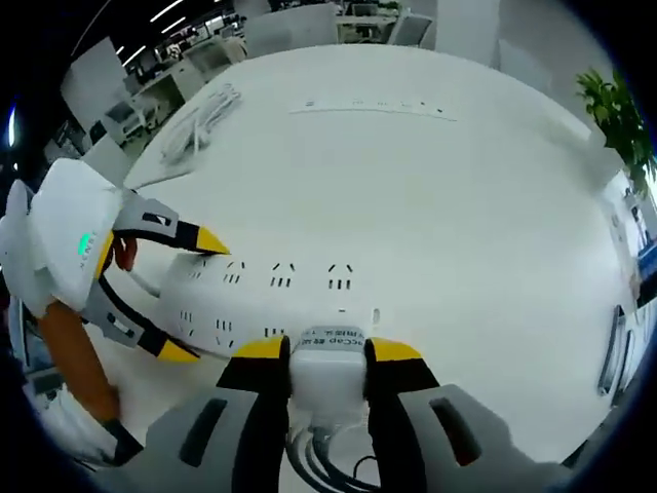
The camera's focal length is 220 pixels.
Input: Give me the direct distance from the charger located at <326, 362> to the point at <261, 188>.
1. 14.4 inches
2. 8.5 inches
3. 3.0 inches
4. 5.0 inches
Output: 2. 8.5 inches
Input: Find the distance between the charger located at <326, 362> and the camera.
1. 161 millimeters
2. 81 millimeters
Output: 2. 81 millimeters
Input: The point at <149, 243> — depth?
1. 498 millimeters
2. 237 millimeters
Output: 2. 237 millimeters
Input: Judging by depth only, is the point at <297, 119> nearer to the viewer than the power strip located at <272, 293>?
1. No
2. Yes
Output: 1. No
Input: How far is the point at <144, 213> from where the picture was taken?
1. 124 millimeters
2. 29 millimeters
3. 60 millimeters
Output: 1. 124 millimeters
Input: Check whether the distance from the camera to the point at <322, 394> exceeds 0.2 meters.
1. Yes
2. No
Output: 2. No
